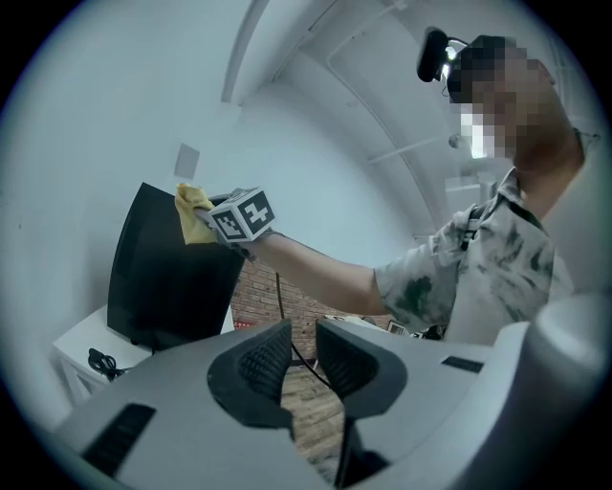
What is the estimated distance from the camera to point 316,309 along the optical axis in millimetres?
1648

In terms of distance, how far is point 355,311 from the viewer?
0.285 m

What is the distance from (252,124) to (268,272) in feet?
4.606

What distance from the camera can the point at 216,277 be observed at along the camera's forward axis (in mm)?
369

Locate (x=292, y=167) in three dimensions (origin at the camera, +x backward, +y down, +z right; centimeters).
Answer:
(-129.1, -75.3, -13.4)

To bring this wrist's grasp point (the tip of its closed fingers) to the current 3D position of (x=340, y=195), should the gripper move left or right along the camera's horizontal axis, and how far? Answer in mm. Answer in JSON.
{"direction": "right", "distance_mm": 412}

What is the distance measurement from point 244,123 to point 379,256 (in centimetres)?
243.1

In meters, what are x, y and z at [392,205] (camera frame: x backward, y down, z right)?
(-2.394, -0.751, 1.609)

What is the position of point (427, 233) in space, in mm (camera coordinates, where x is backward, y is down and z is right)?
(-2991, -293, 3073)

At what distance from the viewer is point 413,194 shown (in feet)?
7.564

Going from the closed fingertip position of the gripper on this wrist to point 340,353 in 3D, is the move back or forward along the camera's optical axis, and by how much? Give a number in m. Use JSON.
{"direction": "back", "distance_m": 0.034}

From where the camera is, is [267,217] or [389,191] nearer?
[267,217]

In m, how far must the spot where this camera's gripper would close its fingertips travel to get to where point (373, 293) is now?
0.213

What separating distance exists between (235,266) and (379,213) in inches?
90.12

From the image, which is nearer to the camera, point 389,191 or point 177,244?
point 177,244

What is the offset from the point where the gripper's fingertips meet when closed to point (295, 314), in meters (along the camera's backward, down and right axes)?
(-1.394, 0.711, -0.130)

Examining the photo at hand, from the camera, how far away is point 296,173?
1.323 meters

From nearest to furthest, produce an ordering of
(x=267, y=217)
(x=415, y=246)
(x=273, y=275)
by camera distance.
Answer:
(x=267, y=217) → (x=273, y=275) → (x=415, y=246)

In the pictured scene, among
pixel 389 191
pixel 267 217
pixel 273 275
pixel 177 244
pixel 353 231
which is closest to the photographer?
pixel 267 217

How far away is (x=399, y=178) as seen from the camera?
7.019 feet

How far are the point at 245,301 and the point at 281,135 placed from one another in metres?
1.646

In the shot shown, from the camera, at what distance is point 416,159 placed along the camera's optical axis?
170.9 centimetres

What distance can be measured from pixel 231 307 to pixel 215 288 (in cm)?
99.1

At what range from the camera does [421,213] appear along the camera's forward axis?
2643 millimetres

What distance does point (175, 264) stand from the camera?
31.3cm

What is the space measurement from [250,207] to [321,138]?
1785 mm

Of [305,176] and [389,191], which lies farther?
[389,191]
